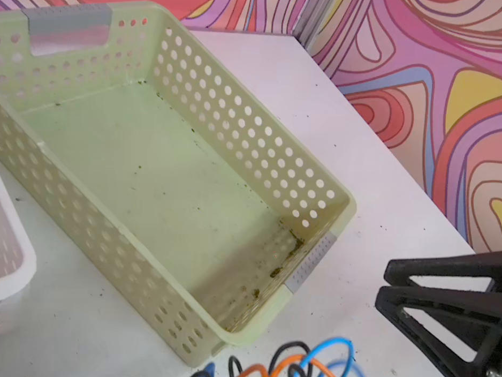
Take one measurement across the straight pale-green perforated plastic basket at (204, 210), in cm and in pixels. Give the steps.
Physical span ≈ 29.0 cm
Opposite edges: (5, 12), (289, 298)
Span in pixels = √((289 - 5)² + (298 - 12)²) = 403 px
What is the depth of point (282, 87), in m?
0.579
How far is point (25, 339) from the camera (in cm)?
24.2
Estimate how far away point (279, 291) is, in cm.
25.5
